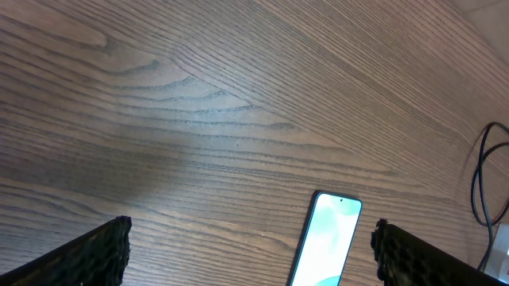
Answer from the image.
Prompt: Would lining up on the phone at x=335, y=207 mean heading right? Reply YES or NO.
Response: YES

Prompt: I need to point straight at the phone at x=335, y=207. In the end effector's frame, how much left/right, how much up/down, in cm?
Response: right by 9.6 cm, then down by 13.2 cm

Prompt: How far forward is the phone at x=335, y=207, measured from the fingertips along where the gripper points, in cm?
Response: about 17.2 cm

